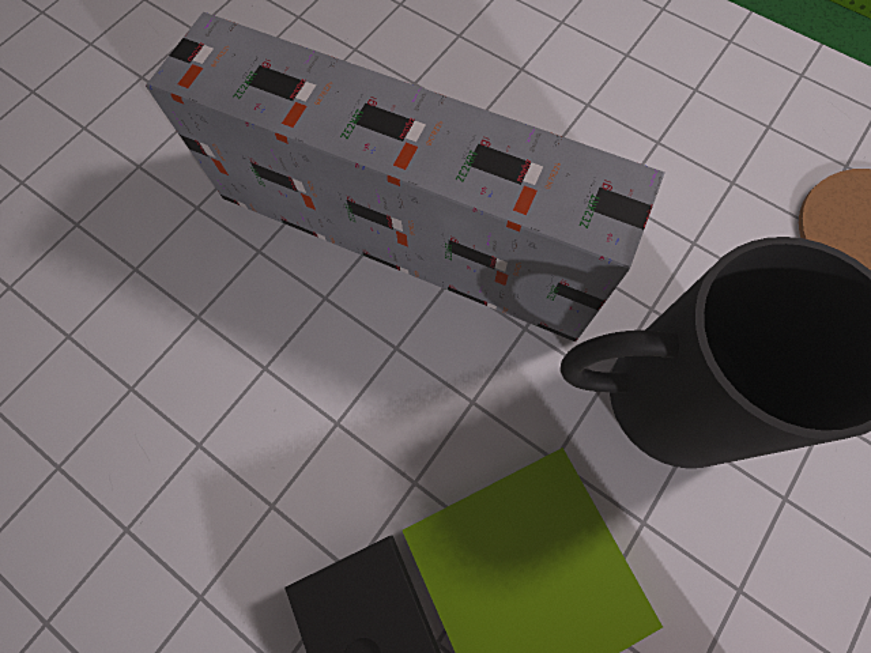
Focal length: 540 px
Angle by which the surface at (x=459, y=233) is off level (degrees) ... 90
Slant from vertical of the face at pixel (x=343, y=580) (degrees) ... 90
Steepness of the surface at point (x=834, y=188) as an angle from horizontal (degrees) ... 0
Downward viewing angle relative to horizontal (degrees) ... 70
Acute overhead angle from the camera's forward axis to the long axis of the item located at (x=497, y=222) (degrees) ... 63
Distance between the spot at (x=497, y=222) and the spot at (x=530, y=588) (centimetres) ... 17
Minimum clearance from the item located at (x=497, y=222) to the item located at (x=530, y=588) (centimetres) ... 6
